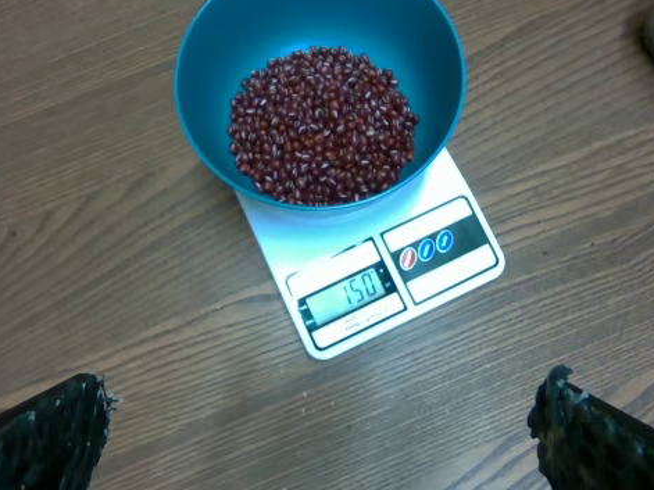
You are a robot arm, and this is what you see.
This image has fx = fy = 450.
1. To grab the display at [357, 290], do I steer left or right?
Right!
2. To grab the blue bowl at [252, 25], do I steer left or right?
Left!
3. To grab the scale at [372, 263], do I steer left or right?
Right!
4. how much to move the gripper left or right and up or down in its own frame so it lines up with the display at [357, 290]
It's 22mm right and 96mm down in the gripper's frame.
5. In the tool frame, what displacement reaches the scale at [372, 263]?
Using the gripper's own axes, the move from the fingertips to the scale at [372, 263] is 32mm right, 80mm down and 205mm forward.
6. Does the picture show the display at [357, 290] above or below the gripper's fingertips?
The display at [357, 290] appears above the gripper's fingertips in the picture.
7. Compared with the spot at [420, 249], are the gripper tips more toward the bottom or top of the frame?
The gripper tips are nearer the bottom of the frame than the spot at [420, 249].
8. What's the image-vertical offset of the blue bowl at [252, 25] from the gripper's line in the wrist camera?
69mm up in the wrist view.
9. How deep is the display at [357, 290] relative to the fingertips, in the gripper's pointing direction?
That'd be 194mm.
